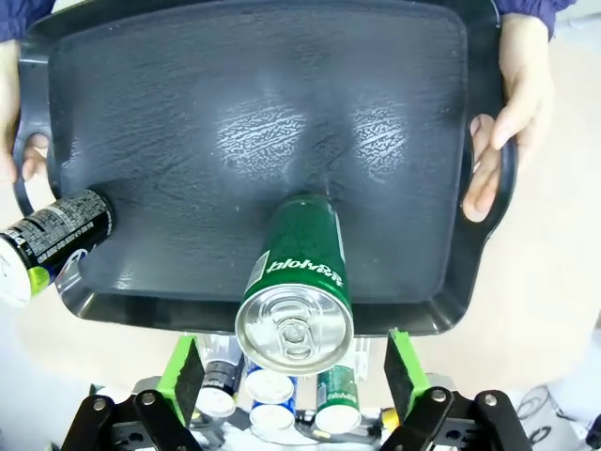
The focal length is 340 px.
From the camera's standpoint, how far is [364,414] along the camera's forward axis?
0.726m

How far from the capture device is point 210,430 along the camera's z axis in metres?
0.731

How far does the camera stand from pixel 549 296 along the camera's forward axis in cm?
44.7

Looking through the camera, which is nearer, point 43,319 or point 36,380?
point 43,319

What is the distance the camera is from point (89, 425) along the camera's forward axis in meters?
0.074

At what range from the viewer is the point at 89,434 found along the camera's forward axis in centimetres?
7.1

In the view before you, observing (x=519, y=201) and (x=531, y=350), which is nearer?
(x=519, y=201)

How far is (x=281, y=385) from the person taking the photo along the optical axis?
33.7 cm

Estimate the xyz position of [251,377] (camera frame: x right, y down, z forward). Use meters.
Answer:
(-0.053, 0.151, 0.337)

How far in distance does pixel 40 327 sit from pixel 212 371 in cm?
42.4

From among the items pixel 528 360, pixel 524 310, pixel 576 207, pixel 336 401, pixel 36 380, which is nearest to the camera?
pixel 336 401

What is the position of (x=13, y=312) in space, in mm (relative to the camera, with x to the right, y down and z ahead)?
(-600, 163, 516)

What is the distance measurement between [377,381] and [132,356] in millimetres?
415

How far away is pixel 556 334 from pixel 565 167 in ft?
0.981

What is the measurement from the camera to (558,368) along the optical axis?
50.1 cm

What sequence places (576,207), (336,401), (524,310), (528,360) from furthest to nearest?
1. (528,360)
2. (524,310)
3. (576,207)
4. (336,401)

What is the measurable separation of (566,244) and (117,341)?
2.465 feet

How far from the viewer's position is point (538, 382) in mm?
513

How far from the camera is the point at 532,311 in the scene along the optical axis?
1.497 ft

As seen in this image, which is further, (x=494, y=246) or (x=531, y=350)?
(x=531, y=350)

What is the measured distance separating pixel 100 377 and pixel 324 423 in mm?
468

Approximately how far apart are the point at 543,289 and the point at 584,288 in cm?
10.7

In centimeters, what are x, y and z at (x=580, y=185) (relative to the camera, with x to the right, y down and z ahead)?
(41.6, -7.2, 38.4)
